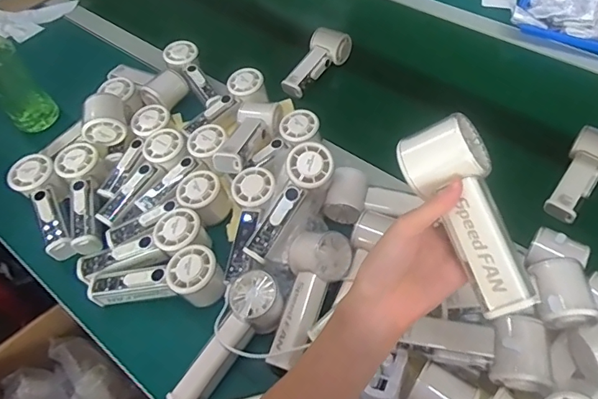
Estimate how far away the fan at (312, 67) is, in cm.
82.8
